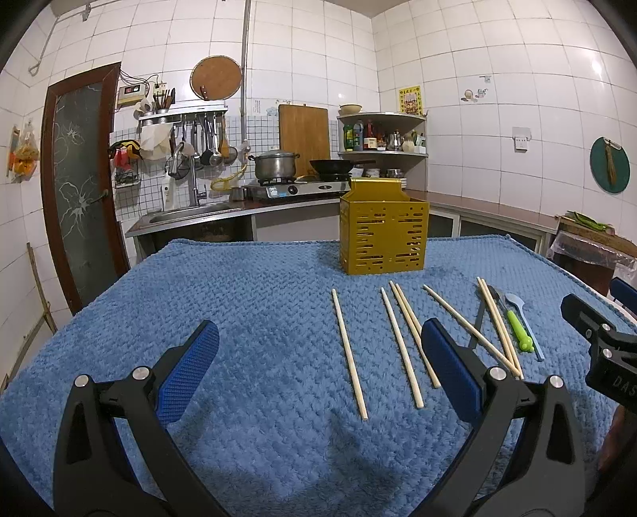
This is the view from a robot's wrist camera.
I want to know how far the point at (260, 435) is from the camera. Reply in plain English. The point at (260, 435) has a depth from the camera of 15.1 centimeters.
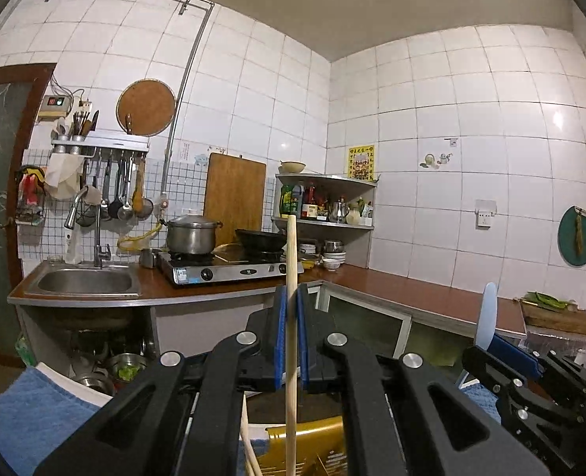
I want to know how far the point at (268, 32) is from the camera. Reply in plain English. The point at (268, 32) has a depth from the camera of 149.3 centimeters.
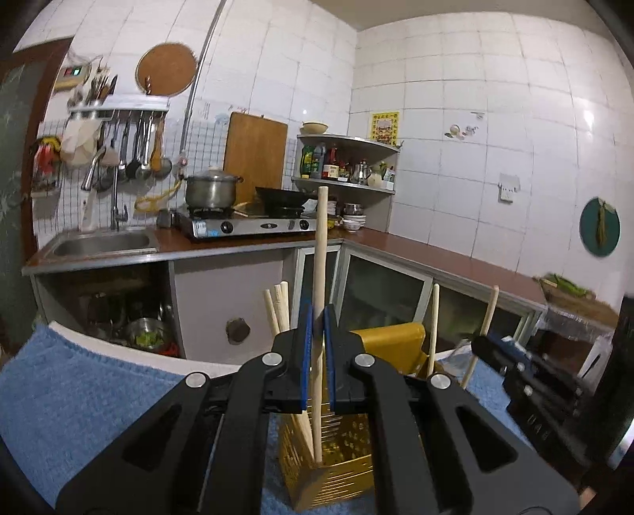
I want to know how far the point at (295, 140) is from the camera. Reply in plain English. The point at (295, 140) has a depth from the camera of 163.8 centimeters.
